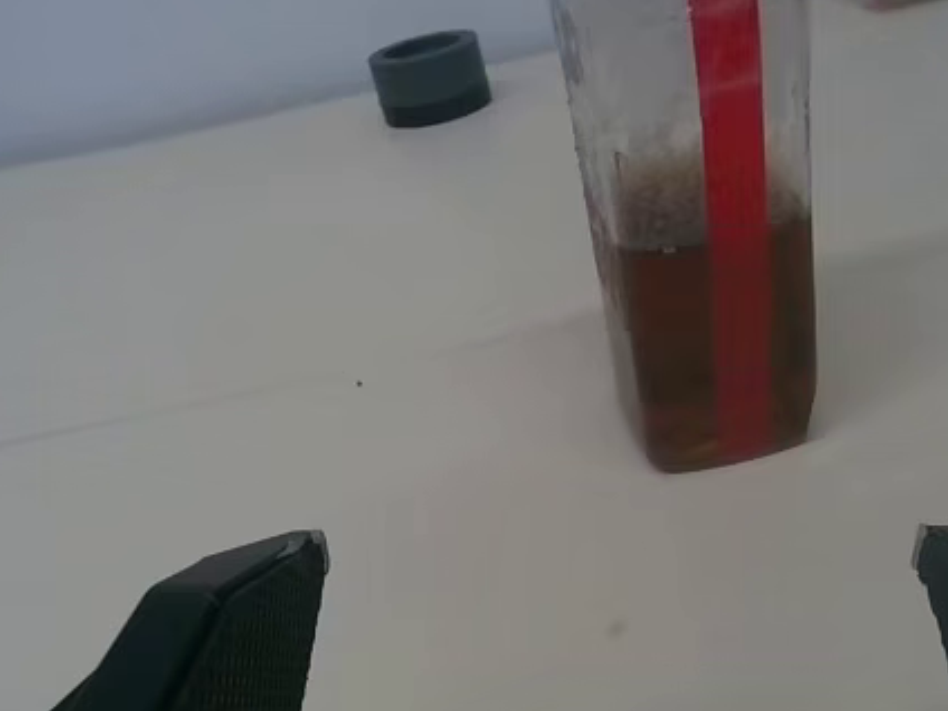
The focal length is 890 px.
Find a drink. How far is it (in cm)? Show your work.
Position in the image: (703, 349)
Endpoints: (585, 207), (813, 192)
Size in the image = √((813 - 585)² + (207 - 192)²) = 228 px
Real size ≈ 4.8 cm
Distance = focal length · real size / size in the image = 890 · 4.8 / 228 = 18.7 cm
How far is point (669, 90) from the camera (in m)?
0.17
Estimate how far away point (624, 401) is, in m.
0.22
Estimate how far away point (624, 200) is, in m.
0.18
